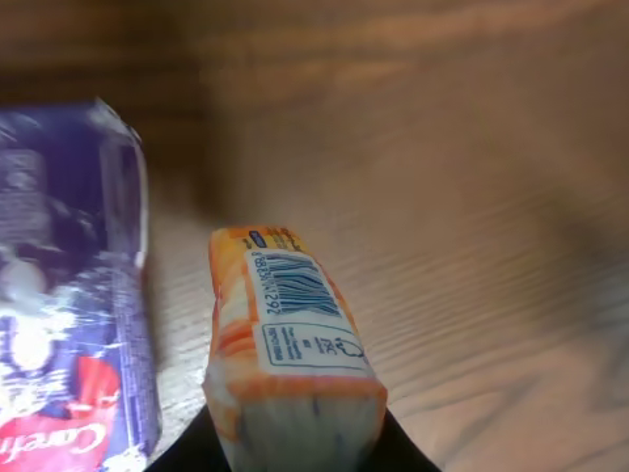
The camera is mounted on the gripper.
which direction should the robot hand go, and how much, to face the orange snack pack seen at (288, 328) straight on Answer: Right by 0 mm; up by 23 mm
